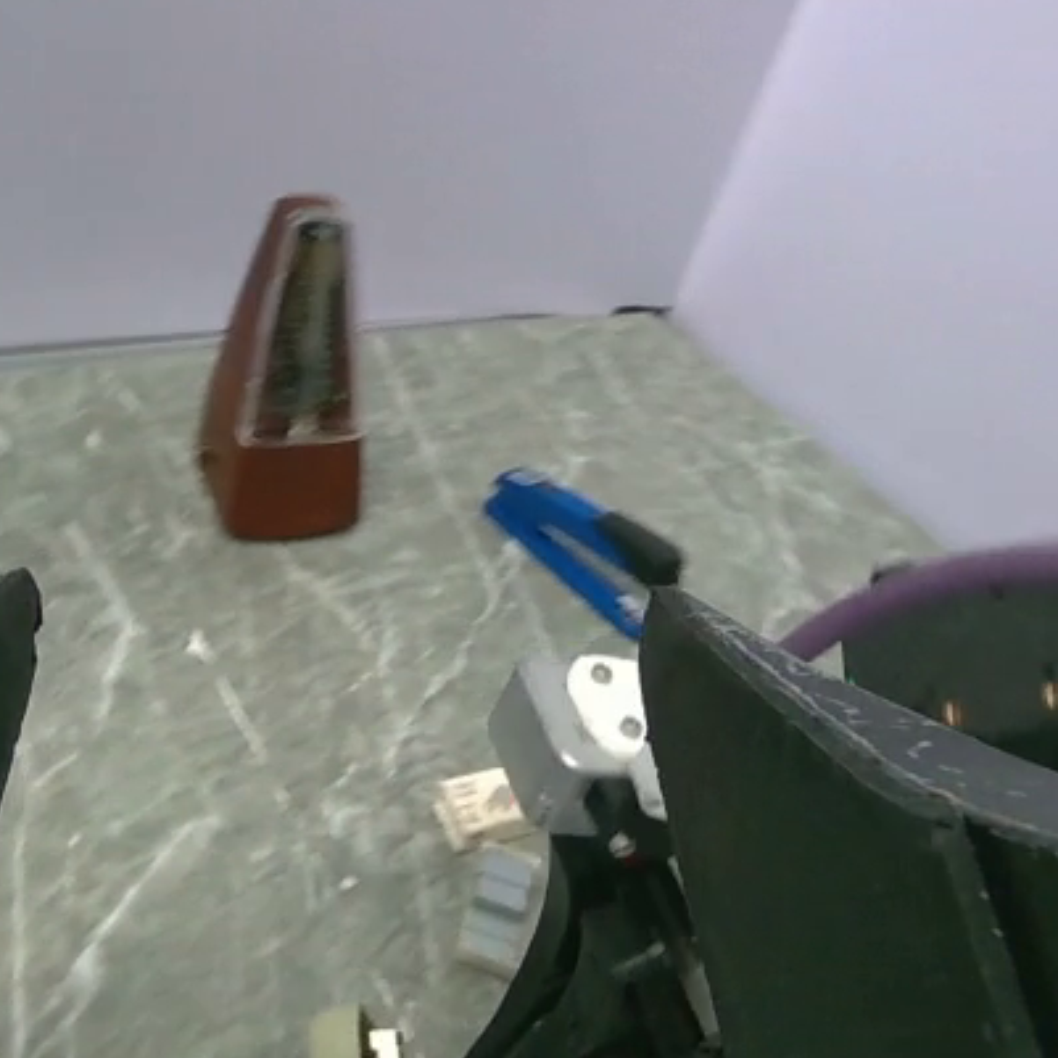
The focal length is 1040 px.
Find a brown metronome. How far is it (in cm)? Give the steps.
Location: (280, 434)
Opposite edges: (279, 201), (279, 539)
Size in the image = 539 - 201 = 338 px
Physical size ≈ 20.8 cm
Distance = focal length × physical size / size in the image = 1040 × 20.8 / 338 = 64.0 cm
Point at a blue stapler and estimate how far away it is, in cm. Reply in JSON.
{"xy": [584, 539], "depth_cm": 66.8}
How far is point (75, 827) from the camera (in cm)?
47.6
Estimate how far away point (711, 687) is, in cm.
11.5
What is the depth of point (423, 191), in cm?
86.4
